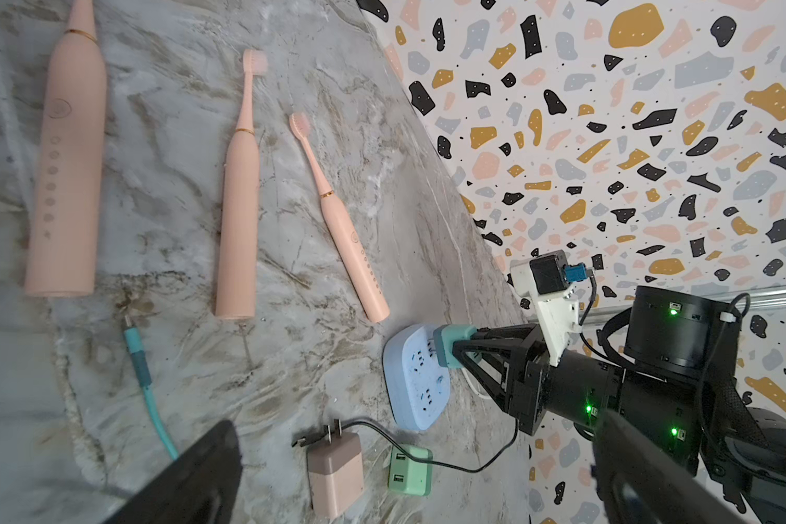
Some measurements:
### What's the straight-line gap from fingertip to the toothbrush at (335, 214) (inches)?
10.6 inches

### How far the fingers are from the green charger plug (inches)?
12.2 inches

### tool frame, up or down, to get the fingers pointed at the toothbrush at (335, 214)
down

